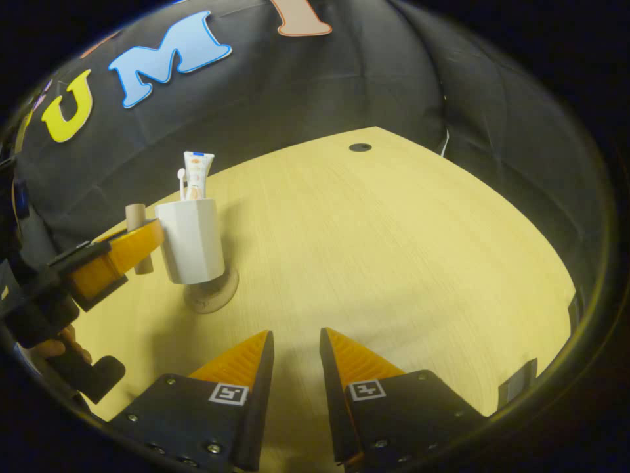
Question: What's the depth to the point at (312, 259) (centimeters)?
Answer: 26.2 centimeters

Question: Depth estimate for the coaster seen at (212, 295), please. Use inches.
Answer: 9.4 inches

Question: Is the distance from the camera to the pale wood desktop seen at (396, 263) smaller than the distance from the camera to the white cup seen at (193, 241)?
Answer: nope

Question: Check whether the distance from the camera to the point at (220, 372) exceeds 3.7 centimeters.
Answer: yep

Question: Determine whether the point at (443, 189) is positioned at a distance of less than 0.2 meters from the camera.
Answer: nope

